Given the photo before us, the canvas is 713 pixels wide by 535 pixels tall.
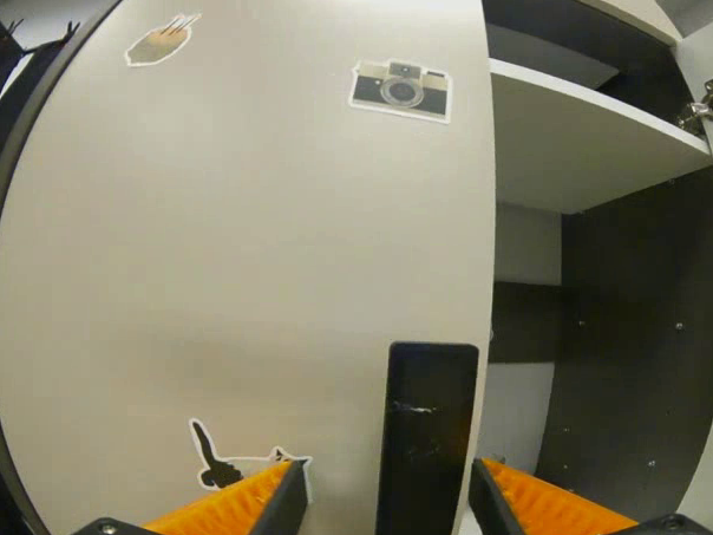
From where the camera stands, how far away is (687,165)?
232 millimetres

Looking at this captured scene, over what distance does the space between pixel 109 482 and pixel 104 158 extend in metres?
0.183

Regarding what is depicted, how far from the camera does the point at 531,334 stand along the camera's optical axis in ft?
1.620

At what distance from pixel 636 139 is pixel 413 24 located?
0.656ft

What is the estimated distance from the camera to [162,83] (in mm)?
156

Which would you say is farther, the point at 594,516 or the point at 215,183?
the point at 215,183

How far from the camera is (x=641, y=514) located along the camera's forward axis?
0.221 metres

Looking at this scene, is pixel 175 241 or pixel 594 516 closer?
pixel 594 516

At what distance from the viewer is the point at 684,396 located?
0.227 metres

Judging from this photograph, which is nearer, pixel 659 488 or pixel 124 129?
pixel 124 129

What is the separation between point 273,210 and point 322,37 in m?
0.117

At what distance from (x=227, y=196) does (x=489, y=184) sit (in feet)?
0.379

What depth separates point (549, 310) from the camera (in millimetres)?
494

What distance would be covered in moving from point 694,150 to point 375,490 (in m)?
0.360

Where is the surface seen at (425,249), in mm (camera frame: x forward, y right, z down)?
(155, 29, -8)

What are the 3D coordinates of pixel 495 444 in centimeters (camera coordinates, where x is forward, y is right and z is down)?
(47.8, 20.2, 30.0)

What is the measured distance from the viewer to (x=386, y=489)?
12.6 cm

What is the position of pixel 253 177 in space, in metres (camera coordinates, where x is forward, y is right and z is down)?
(0.154, -0.045, -0.044)

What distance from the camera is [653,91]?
0.269m

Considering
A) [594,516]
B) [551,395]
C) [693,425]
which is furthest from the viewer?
[551,395]

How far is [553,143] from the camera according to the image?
0.269m

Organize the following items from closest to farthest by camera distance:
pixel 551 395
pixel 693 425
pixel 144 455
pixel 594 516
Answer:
pixel 594 516 → pixel 144 455 → pixel 693 425 → pixel 551 395

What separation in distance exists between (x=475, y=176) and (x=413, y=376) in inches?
4.02
